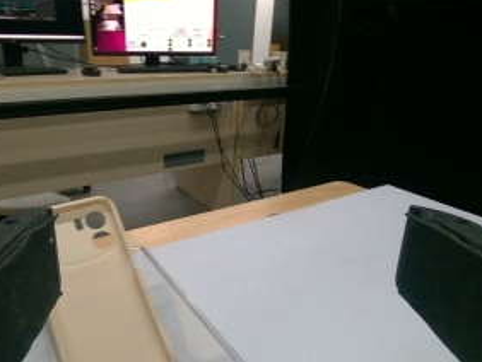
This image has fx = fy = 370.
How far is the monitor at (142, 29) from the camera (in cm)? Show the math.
True size ≈ 61.7 cm
Endpoints: (91, 29), (216, 29)
Apparent size = 216 - 91 = 125 px
Distance = focal length × true size / apparent size = 370 × 61.7 / 125 = 182.6 cm
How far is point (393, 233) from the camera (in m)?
0.526
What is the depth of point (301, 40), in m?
1.452
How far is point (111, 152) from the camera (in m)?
1.527
